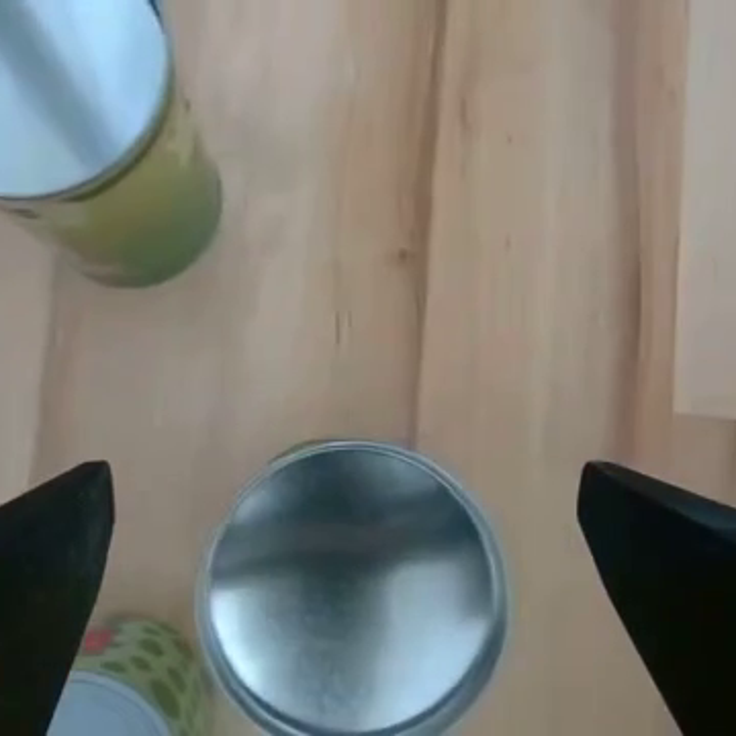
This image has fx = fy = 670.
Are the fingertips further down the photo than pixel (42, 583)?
no
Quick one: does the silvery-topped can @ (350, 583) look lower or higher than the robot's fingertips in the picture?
lower
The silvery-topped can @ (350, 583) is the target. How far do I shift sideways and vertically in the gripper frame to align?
right 0.001 meters; down 0.038 meters
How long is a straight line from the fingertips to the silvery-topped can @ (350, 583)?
0.044 meters
